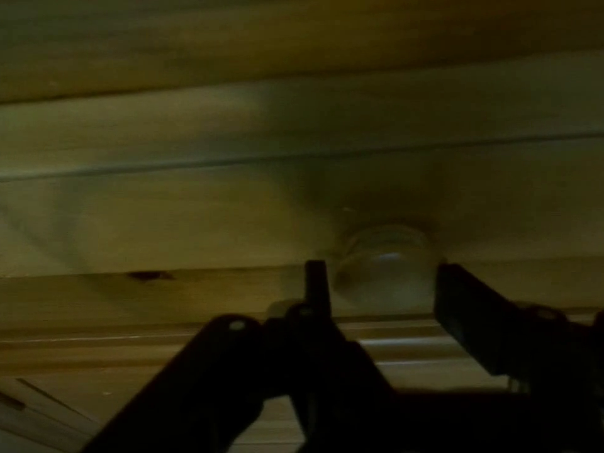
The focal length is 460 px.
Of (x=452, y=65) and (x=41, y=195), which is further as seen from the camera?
(x=41, y=195)

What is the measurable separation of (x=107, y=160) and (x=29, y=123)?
0.023 m

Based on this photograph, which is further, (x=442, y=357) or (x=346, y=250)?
(x=442, y=357)

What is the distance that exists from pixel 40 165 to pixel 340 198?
97 millimetres

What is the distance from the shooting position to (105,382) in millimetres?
315

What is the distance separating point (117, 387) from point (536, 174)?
30.2 cm

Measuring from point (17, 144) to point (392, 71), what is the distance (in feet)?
0.371

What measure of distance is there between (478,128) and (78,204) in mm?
133

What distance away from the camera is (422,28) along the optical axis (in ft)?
0.363

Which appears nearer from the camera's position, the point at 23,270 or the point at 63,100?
the point at 63,100

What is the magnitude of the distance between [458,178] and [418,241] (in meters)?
0.027

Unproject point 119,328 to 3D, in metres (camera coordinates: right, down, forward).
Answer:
(-0.096, 0.054, 0.243)

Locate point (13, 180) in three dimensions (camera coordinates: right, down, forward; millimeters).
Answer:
(-95, -15, 153)

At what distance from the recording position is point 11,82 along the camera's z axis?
125mm

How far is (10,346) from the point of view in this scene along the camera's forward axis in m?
0.262

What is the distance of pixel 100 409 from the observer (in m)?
0.373

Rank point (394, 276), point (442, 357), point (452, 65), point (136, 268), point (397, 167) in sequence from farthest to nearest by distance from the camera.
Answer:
point (442, 357), point (136, 268), point (394, 276), point (397, 167), point (452, 65)

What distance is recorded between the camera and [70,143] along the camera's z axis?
0.140 meters

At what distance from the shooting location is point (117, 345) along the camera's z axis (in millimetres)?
253

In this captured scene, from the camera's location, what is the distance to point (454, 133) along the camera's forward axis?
13.2 centimetres

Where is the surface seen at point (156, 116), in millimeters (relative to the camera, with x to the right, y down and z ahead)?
(-41, -31, 132)

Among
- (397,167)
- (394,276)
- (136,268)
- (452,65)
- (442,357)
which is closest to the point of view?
(452,65)

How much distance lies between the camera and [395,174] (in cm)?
14.5
